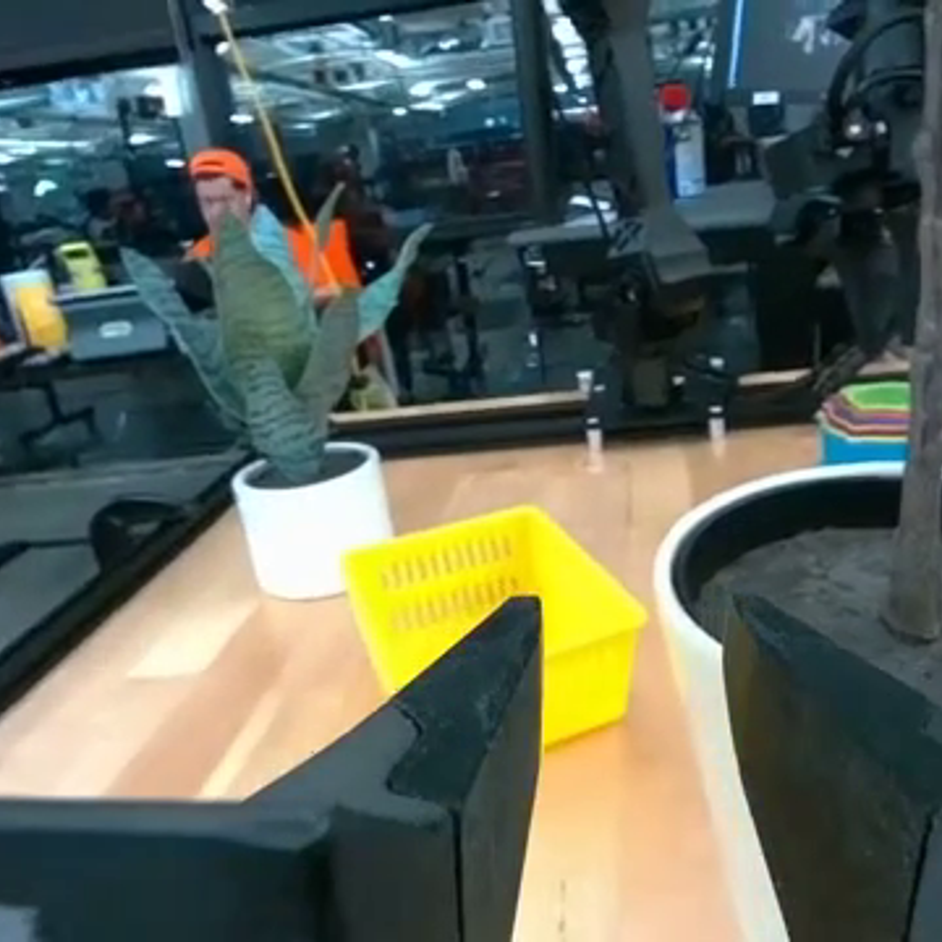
The horizontal offset in the image from the tool tip to the yellow basket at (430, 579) is 0.079m left.
